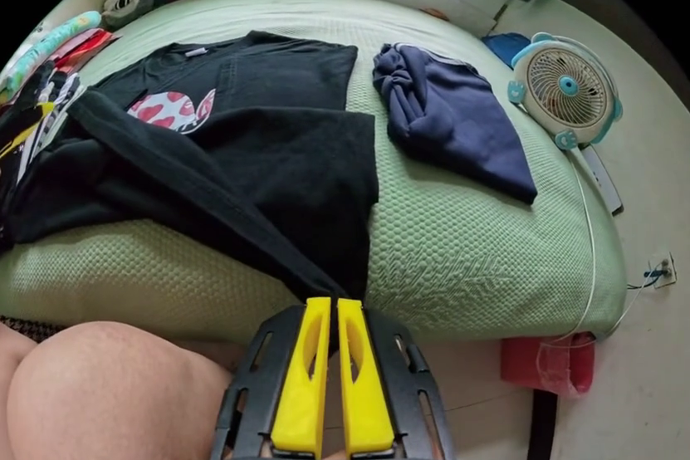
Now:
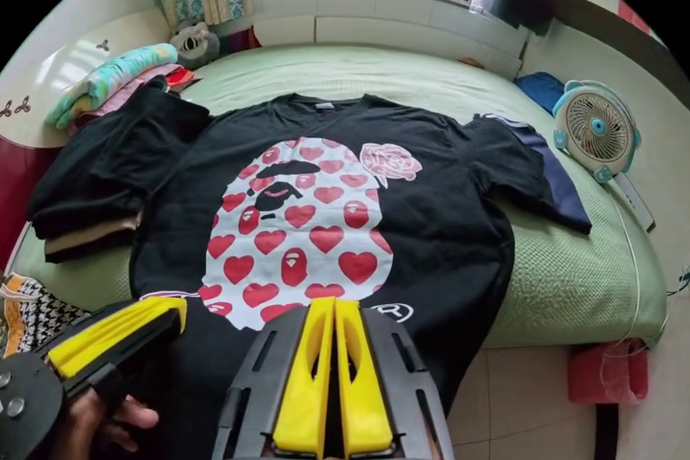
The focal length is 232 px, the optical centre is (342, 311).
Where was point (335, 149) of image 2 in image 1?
[177, 103]
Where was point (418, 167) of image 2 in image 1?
hidden
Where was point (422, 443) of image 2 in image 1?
on the gripper
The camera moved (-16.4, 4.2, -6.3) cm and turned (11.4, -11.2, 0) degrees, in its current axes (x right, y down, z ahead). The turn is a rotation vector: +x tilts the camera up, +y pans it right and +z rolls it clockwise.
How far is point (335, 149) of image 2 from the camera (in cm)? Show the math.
Match in image 1: (177, 103)
Lens distortion: too large to triangulate
Depth by eye ≈ 33.6 cm
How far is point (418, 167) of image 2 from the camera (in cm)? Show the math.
Match in image 1: hidden, so can't triangulate
Depth by eye ≈ 31.3 cm
